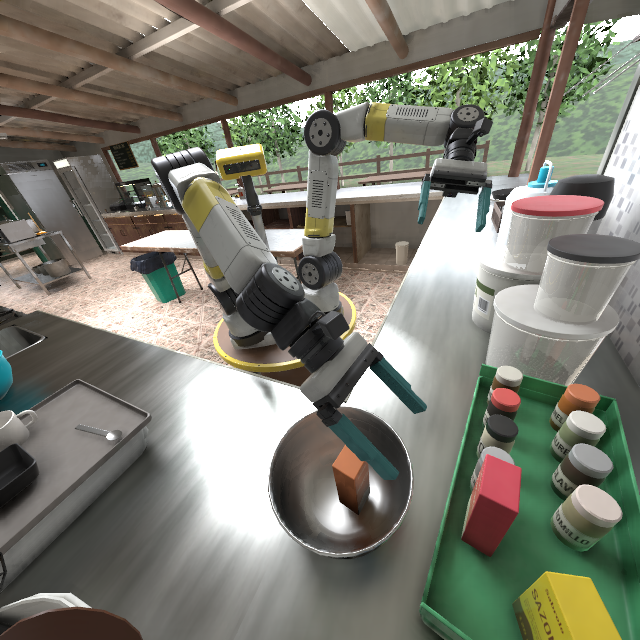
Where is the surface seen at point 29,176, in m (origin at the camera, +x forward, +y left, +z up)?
(5.085, 5.599, 2.766)

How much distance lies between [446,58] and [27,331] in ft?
12.968

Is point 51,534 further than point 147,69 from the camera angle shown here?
No

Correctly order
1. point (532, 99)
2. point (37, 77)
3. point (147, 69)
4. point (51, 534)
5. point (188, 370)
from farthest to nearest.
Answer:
point (37, 77)
point (147, 69)
point (532, 99)
point (188, 370)
point (51, 534)

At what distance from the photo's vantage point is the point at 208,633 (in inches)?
14.30

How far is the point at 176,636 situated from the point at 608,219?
4.587 ft

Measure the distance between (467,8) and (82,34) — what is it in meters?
3.362

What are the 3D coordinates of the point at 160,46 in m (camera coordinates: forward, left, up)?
(2.543, 1.537, 2.636)

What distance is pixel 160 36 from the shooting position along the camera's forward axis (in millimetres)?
2268

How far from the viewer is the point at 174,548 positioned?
450mm

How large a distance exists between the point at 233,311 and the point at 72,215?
7388 mm

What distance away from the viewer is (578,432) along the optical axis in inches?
16.81

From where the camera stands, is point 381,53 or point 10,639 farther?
point 381,53

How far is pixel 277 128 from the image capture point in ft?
31.044

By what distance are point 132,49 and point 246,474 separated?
375.0 centimetres

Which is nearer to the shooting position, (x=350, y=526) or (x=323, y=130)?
(x=350, y=526)

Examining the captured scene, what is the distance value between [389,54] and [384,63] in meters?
0.078

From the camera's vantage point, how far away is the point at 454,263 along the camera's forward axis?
123.6cm

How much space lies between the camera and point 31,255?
24.914ft

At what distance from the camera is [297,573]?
0.403 meters

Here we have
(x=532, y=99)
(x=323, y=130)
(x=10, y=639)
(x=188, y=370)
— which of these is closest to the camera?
(x=10, y=639)

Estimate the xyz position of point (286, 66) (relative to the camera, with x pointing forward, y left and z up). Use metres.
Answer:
(2.749, 0.349, 2.641)

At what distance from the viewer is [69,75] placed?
2.911 meters
